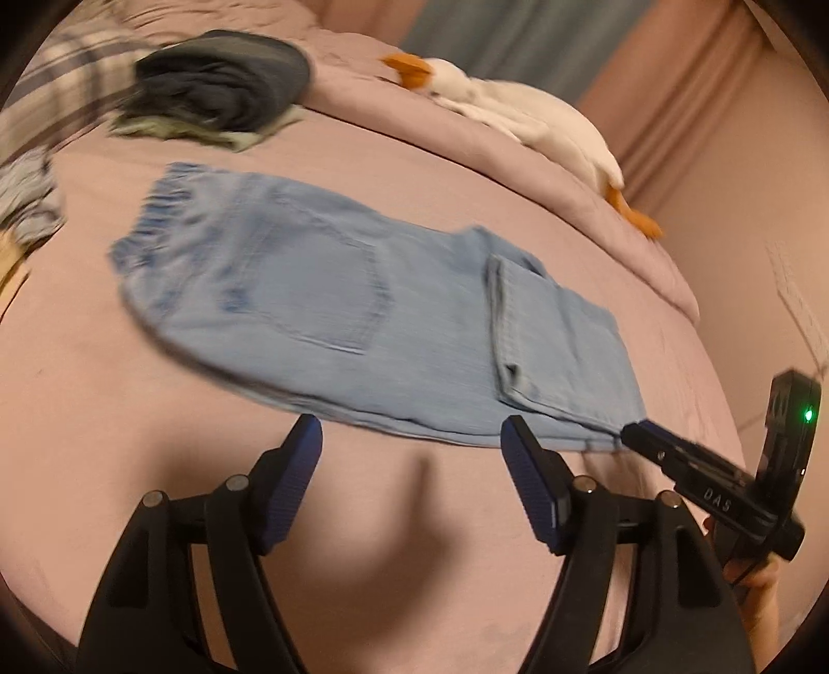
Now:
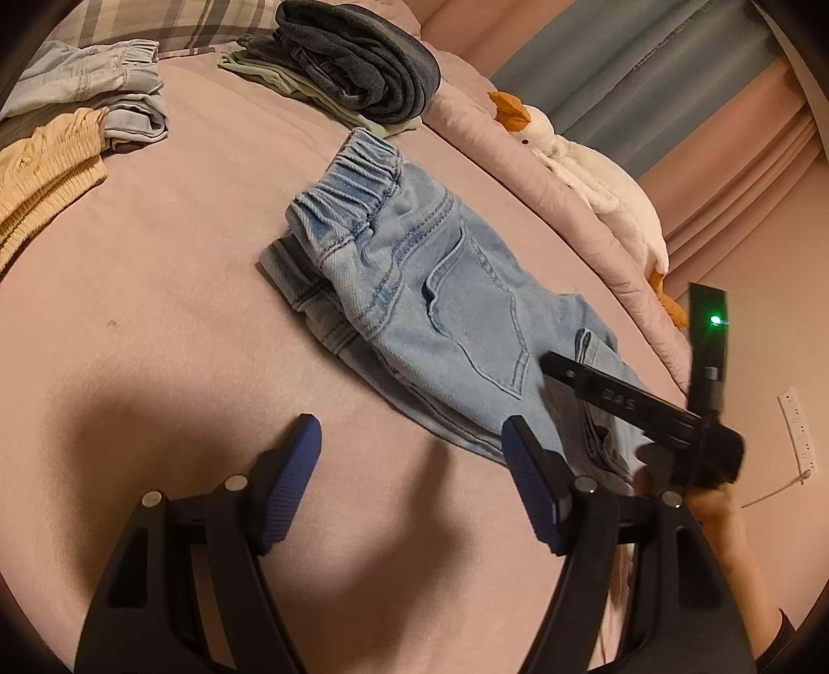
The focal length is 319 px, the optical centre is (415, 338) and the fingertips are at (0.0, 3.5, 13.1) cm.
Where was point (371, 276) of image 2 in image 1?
[163, 285]
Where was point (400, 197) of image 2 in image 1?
[191, 209]
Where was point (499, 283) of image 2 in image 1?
[350, 242]
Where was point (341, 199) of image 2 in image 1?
[140, 234]
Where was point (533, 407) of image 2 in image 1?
[390, 359]
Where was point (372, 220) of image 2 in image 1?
[163, 240]
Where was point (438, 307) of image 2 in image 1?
[244, 289]
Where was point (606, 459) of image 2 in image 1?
[522, 400]
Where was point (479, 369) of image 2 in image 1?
[296, 334]
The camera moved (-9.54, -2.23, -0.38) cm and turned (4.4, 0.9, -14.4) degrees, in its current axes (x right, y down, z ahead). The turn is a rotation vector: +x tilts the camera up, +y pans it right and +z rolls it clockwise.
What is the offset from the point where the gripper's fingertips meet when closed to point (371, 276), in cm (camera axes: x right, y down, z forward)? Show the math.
In image 1: (163, 285)
Lens distortion: too large to triangulate
Depth ~ 11.3 cm
Right of the camera = (x - centre x) * depth / focal length = (371 - 415) * 11.3 / 319 = -1.6 cm
Down from the camera = (y - centre y) * depth / focal length = (276 - 338) * 11.3 / 319 = -2.2 cm
From the fingertips = (right, down, depth) - fingertips = (-1.6, -2.2, 11.3) - (0.0, 3.5, 13.1) = (-1.6, -5.7, -1.8) cm
Between the fingers? no
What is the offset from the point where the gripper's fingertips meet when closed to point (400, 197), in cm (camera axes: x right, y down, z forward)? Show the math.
In image 1: (191, 209)
Lens distortion: too large to triangulate
Depth ~ 13.3 cm
Right of the camera ~ -0.7 cm
Down from the camera ~ -6.3 cm
From the fingertips = (right, down, depth) - fingertips = (-0.7, -6.3, 13.3) - (0.0, 3.5, 13.1) = (-0.7, -9.8, 0.2) cm
Between the fingers? no
